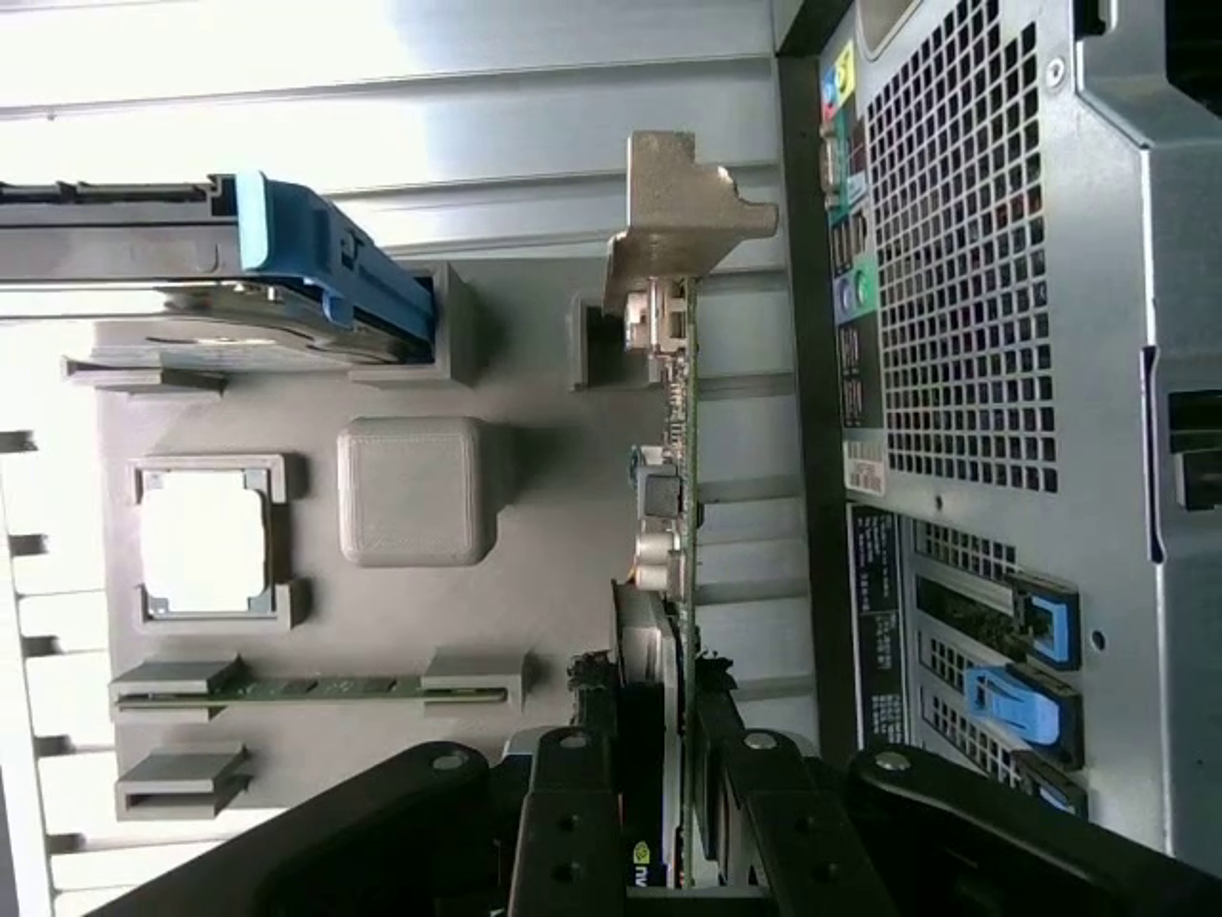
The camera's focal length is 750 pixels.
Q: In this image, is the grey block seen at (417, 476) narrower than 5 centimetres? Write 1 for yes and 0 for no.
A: 1
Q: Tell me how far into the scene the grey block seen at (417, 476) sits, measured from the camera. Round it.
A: 14 centimetres
